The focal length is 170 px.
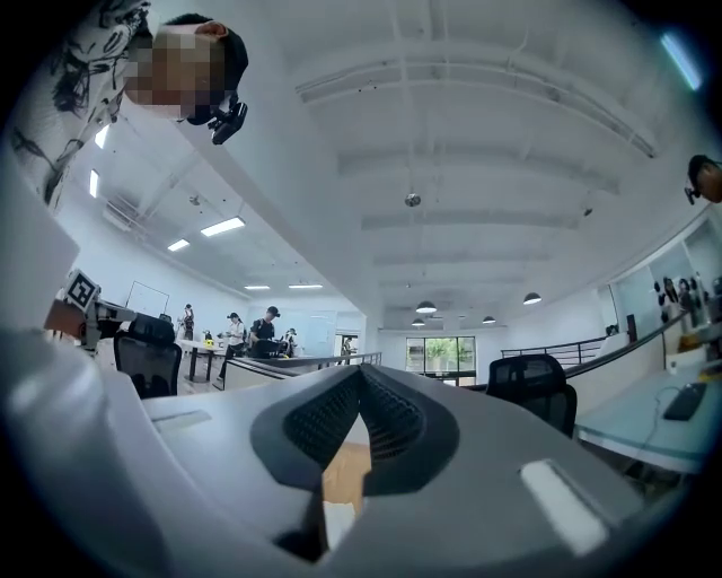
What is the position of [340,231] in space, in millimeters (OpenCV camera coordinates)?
(-345, -813, 2660)

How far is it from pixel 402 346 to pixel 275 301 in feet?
17.037

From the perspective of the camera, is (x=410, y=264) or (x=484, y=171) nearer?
(x=484, y=171)

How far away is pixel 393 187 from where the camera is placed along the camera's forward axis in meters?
2.662

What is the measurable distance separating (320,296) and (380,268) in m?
2.491

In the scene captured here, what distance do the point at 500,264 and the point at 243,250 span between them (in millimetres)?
7621

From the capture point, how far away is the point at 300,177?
1.536 metres

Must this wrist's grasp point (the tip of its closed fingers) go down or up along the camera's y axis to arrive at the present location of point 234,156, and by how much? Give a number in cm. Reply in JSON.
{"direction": "up", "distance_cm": 85.5}

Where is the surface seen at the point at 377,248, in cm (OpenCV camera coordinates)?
(40.3, -86.5, 430.8)

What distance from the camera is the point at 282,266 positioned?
5.600m

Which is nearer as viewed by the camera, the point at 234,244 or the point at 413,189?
the point at 413,189

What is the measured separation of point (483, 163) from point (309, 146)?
2467 millimetres

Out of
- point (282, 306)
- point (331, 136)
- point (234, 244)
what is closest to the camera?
point (331, 136)

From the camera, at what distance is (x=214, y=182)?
2.320 meters

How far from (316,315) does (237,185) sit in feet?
16.921

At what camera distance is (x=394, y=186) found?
2.638 meters

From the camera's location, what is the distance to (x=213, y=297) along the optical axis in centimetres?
472.4

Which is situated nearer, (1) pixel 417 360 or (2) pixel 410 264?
(2) pixel 410 264

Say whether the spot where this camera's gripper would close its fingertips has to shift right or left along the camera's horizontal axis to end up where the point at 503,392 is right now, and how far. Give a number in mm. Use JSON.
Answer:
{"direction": "right", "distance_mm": 554}

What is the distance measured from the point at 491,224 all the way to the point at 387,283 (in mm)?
3560

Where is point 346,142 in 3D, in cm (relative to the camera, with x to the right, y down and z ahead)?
(-20.3, -192.6, 195.9)

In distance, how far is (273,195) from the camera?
1196 millimetres

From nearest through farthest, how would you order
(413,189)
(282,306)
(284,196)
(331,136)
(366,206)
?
(284,196)
(331,136)
(413,189)
(366,206)
(282,306)

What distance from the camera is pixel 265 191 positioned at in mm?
1106

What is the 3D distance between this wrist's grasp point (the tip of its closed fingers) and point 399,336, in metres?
7.058

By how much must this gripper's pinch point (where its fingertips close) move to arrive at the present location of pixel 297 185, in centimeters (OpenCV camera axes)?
(-63.0, -101.2, 139.1)

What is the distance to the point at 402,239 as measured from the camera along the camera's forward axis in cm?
391.2
